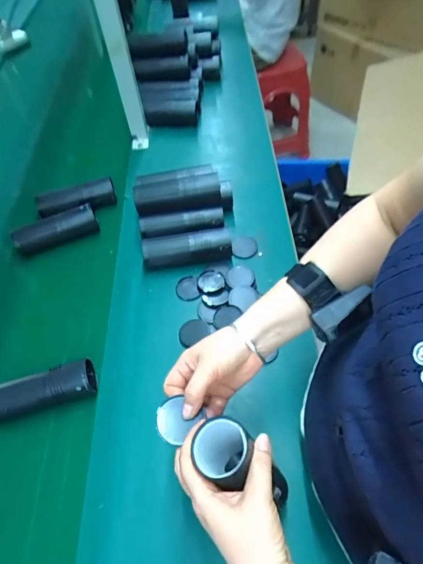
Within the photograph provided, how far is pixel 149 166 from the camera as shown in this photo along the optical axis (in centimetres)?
98.2

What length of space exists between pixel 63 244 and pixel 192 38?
2.417ft

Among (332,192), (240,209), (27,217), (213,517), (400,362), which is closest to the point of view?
(400,362)

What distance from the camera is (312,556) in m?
0.451

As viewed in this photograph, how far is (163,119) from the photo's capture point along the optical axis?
1011mm

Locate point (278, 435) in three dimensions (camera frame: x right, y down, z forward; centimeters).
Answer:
(10.6, 24.6, 59.8)

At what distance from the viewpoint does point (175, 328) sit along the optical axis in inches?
26.01

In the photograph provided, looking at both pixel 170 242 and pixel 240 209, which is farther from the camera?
pixel 240 209

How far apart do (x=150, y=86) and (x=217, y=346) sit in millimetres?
879

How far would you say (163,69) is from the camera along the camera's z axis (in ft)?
3.452

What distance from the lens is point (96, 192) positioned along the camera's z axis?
2.629 ft

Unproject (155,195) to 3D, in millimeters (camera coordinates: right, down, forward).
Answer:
(-105, -163, 706)

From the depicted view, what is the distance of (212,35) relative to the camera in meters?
1.239

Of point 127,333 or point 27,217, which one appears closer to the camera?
point 127,333

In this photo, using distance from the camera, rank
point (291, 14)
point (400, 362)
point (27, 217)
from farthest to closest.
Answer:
1. point (291, 14)
2. point (27, 217)
3. point (400, 362)

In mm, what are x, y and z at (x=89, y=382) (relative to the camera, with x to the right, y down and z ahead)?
(-181, 149, 556)

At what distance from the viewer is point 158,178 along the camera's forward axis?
2.441 feet

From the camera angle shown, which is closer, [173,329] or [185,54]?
[173,329]

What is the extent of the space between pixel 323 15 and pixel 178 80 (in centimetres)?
176.0

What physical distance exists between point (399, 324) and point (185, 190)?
1.797ft

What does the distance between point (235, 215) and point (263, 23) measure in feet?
4.757

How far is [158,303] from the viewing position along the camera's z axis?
2.188ft

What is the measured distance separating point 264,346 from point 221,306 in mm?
240
